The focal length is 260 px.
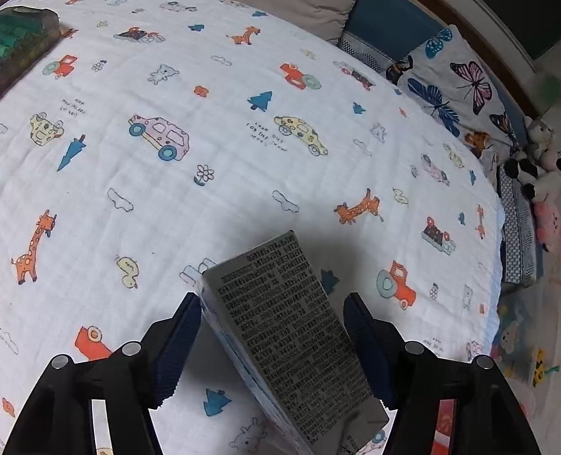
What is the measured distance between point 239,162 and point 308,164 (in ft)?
0.180

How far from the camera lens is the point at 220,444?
11.7 cm

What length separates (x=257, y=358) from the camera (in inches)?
3.30

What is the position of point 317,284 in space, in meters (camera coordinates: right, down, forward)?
(0.015, 0.023, 0.102)

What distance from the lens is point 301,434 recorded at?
7.9cm

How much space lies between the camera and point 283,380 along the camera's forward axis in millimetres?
84

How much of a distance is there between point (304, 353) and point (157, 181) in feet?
0.444

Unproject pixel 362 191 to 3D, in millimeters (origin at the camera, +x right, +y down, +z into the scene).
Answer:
(69, -30, 213)

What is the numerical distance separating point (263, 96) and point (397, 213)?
158 mm

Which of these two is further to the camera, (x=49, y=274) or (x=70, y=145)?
(x=70, y=145)

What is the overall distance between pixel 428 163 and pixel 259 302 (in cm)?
27.5

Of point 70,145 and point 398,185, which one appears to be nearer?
point 70,145

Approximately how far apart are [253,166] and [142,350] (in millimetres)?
144

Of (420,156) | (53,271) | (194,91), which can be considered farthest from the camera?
(420,156)

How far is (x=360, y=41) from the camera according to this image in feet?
2.556

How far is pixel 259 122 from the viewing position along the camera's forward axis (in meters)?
0.200

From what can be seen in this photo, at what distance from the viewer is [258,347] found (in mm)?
85

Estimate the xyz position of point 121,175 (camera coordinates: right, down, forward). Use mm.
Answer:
(-105, -35, 149)

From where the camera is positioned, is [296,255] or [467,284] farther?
[467,284]

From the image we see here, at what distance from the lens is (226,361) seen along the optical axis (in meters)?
0.137

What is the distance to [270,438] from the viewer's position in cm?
12.8

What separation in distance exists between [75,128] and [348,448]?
0.261 m

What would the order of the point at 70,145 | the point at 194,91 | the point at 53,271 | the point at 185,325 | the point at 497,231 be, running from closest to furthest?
1. the point at 185,325
2. the point at 53,271
3. the point at 70,145
4. the point at 194,91
5. the point at 497,231
